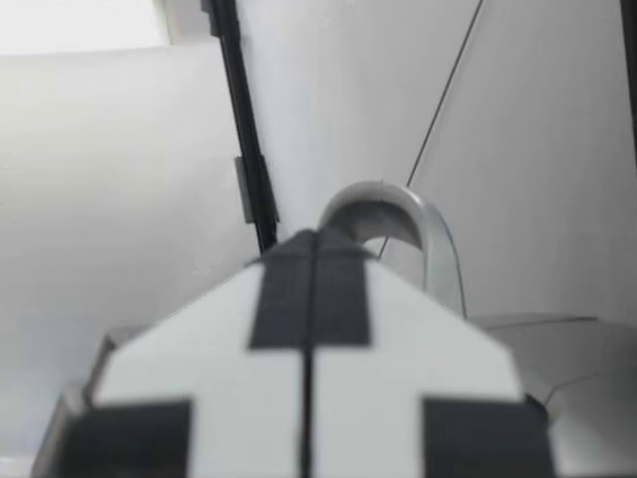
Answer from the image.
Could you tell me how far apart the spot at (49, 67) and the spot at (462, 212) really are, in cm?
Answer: 54.3
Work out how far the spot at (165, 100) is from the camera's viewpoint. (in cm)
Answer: 84.6
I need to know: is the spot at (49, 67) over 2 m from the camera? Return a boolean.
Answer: false
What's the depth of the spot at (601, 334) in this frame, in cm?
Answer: 34.9
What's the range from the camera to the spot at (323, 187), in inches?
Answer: 28.5
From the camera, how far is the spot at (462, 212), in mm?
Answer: 546
